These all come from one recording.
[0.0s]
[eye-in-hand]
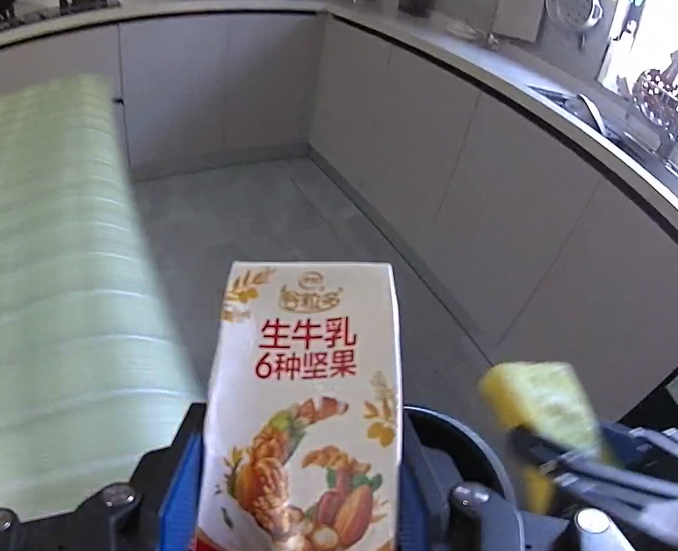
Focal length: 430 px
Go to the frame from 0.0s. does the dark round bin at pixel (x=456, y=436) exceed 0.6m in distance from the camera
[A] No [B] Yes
A
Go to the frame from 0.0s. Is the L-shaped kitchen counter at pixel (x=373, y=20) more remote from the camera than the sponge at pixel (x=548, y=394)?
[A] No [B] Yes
B
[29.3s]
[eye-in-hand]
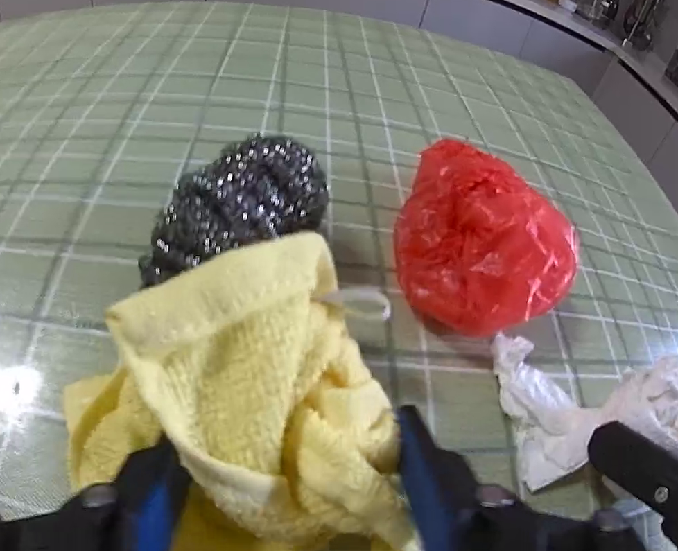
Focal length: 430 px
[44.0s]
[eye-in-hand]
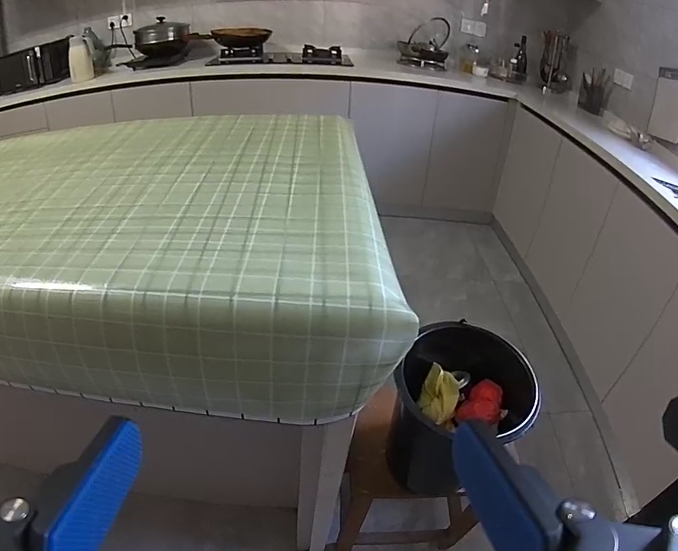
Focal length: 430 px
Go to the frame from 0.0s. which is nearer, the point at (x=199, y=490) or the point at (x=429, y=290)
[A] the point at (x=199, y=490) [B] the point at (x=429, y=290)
A
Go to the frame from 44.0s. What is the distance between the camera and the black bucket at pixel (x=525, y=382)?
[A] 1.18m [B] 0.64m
B
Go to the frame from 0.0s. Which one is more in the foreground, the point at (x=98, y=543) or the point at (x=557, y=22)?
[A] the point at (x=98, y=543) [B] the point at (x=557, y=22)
A
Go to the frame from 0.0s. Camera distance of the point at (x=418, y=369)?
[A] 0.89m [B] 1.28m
B
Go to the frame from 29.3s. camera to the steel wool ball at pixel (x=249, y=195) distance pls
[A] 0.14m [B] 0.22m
A
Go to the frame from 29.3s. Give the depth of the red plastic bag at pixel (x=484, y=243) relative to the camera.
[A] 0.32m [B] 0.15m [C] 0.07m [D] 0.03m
B
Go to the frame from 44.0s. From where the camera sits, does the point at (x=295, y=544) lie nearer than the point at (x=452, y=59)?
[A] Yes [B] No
A
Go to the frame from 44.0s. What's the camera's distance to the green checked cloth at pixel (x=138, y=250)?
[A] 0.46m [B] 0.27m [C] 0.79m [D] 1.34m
A
